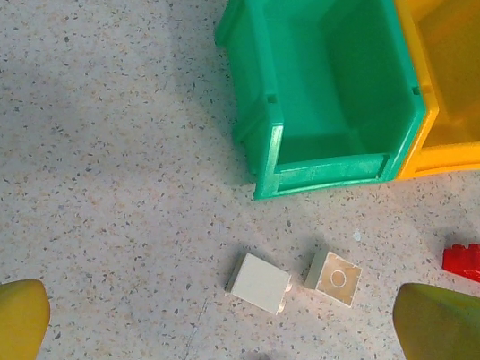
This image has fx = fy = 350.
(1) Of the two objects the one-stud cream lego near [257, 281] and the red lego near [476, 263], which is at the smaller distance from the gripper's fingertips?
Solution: one-stud cream lego
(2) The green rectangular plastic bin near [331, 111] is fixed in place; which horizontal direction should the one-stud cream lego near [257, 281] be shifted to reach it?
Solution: right
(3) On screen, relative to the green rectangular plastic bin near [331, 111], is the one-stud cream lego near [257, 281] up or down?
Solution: down
